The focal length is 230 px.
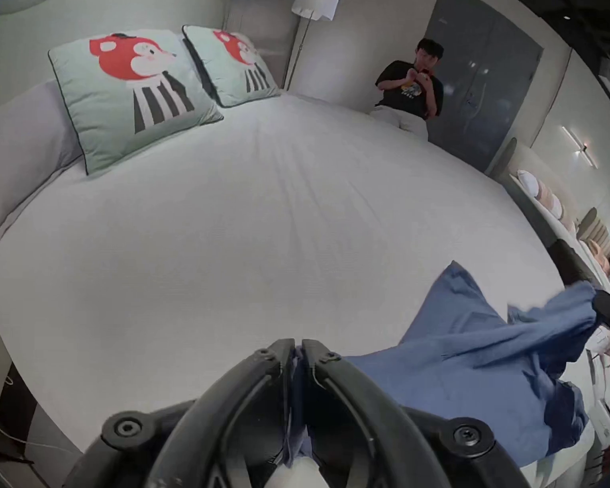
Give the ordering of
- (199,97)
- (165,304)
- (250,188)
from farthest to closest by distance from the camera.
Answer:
(199,97) > (250,188) > (165,304)

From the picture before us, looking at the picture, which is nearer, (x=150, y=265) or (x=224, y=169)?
(x=150, y=265)

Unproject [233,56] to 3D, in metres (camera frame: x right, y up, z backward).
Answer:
(-0.277, 0.736, -0.660)

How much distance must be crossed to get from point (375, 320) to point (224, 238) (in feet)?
0.71

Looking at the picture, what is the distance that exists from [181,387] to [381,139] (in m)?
0.93

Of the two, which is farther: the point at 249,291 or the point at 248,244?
the point at 248,244

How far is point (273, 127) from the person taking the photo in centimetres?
60.8

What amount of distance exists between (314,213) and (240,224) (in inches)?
4.77

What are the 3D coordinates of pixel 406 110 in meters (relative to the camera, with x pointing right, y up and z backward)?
(0.725, 0.952, -1.338)

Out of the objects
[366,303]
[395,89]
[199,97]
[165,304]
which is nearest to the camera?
[165,304]

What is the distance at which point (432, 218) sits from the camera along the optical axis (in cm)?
45.7

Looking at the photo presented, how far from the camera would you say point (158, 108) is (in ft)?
1.26

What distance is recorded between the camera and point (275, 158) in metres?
0.47

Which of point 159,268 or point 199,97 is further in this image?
point 199,97

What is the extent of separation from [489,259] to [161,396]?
0.63 meters

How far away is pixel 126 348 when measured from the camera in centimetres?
16.4

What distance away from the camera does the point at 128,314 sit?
7.38 inches

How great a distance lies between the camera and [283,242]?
30.7cm

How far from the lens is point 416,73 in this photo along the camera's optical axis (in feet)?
3.96

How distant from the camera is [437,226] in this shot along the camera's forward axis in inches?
17.20

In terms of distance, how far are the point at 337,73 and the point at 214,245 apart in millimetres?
2676

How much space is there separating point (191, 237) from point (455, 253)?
46.5 cm

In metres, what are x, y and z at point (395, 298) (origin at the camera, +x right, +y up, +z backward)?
(0.122, -0.072, -0.283)
